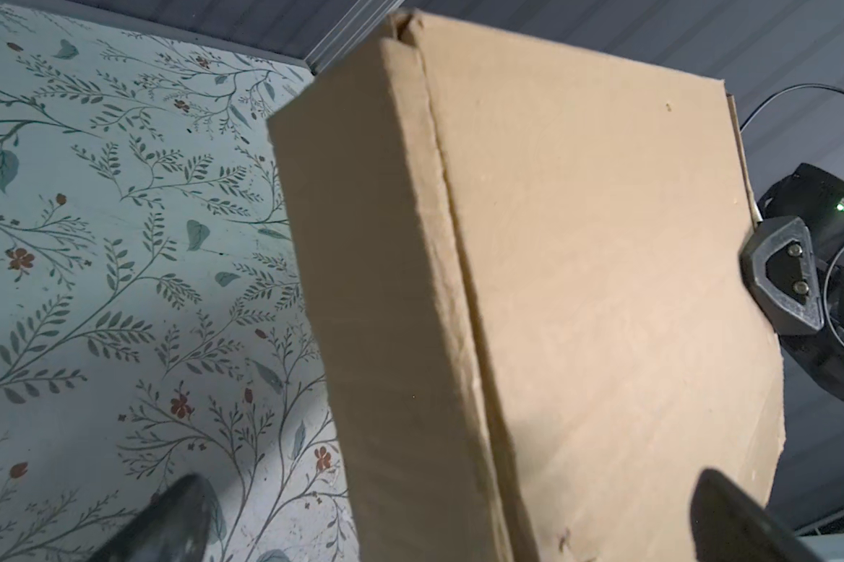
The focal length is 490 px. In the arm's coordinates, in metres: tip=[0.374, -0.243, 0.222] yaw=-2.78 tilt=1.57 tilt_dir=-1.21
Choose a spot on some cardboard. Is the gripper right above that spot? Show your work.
Cardboard: pixel (517, 193)
Where the gripper would land: (444, 504)
Error right in the picture ≈ -0.019 m (measured parallel to the ground, though from here the point appears right of the landing spot)
Error up in the picture ≈ 0.040 m
Picture right, in the arm's axes = (cos(yaw), sin(yaw)) = (cos(-2.78), sin(-2.78)) = (-0.935, -0.354)
Picture up, in the arm's axes = (-sin(yaw), cos(yaw)) = (0.354, -0.935)
Move = error right × picture right + error up × picture up = -0.019 × (-0.935, -0.354) + 0.040 × (0.354, -0.935) = (0.032, -0.031) m
Goal = tip + move = (0.374, -0.243) + (0.032, -0.031) = (0.406, -0.274) m
Length of the move = √(0.032² + (-0.031)²) = 0.045 m
Lined up (within 0.02 m)? 0.045 ≥ 0.02, so no
